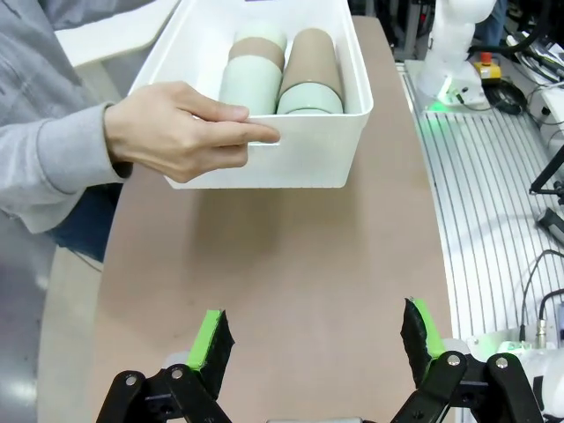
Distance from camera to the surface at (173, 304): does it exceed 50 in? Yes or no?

No.

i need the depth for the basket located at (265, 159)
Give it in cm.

The basket located at (265, 159) sits about 32.9 cm away.

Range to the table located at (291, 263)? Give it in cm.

It's roughly 50.3 cm from the lens.

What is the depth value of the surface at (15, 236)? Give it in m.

Roughly 1.682 m from the viewpoint.

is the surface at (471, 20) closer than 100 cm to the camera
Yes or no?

Yes.

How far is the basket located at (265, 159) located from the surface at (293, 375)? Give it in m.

Roughly 0.304 m in a straight line.

